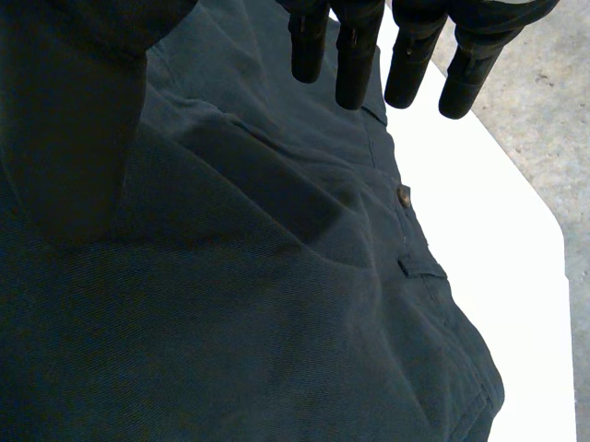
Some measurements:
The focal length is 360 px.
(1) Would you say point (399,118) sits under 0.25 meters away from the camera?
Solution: No
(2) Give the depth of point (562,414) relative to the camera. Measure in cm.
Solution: That's 32.4 centimeters.
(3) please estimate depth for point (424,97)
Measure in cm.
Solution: Somewhere near 50.8 centimeters.
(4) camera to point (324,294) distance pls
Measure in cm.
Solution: Maybe 14.3 centimeters.
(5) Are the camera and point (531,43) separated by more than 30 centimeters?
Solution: Yes
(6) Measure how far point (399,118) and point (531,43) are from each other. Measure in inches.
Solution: That's roughly 12.5 inches.
